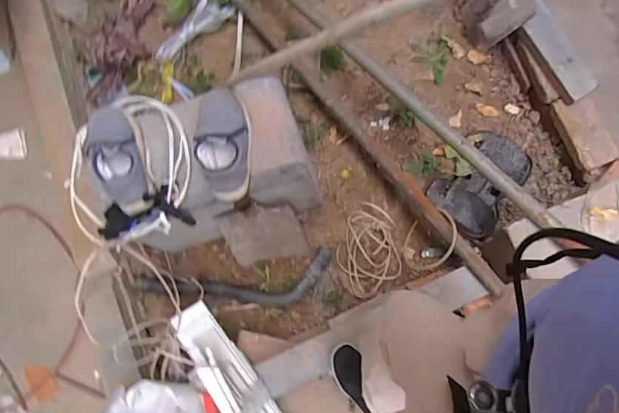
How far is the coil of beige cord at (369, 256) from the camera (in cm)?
122.7
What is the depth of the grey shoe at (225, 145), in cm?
87.1
